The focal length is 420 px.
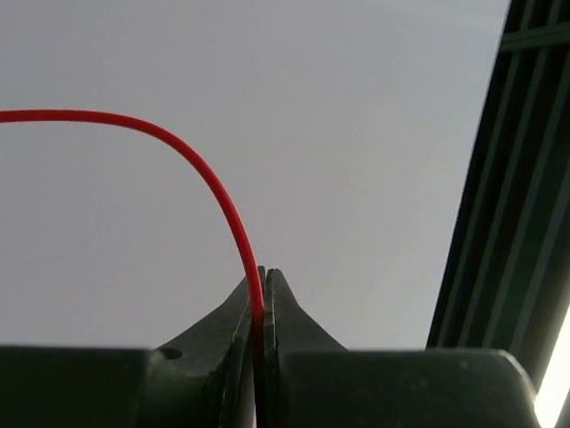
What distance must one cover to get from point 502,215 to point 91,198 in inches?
68.89

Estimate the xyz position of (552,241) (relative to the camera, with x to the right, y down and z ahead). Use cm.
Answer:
(101.6, 10.5, 156.7)

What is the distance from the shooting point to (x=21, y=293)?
501mm

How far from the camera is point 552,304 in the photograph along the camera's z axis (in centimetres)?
161.5

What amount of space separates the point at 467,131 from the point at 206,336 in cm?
59.9

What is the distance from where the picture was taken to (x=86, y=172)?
1.615 ft

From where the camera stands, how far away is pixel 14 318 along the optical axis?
0.504 m

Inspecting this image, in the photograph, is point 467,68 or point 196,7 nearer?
point 196,7

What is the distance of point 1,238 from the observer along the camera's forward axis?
48.2cm

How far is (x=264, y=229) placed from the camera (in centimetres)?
56.5

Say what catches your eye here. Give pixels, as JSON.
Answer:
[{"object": "thin red cable", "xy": [208, 180]}]

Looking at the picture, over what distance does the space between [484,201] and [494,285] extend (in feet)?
1.265

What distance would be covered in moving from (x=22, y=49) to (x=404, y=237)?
0.536 metres

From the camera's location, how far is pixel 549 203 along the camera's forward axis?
5.464 feet

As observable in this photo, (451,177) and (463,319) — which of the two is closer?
(451,177)

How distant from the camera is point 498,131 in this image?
72.93 inches

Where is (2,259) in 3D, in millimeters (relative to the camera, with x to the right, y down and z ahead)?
(-337, 54, 487)

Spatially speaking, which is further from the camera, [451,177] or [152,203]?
[451,177]
